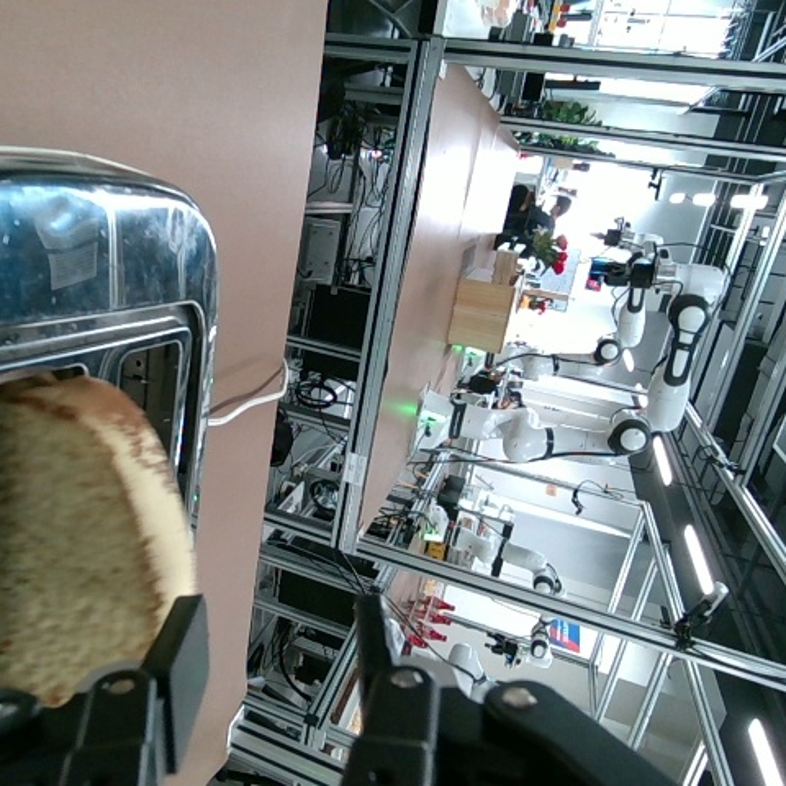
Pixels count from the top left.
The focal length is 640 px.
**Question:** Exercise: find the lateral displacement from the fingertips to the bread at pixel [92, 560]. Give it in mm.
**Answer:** For the fingers to line up with the bread at pixel [92, 560], the hand should shift 53 mm to the left.

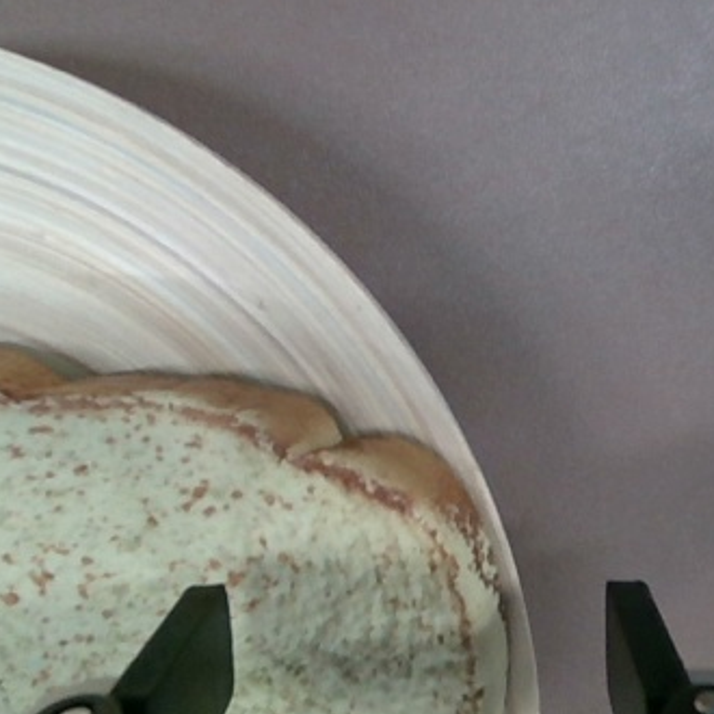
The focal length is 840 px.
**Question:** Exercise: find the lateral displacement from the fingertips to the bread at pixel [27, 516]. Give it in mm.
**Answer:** For the fingers to line up with the bread at pixel [27, 516], the hand should shift 73 mm to the left.

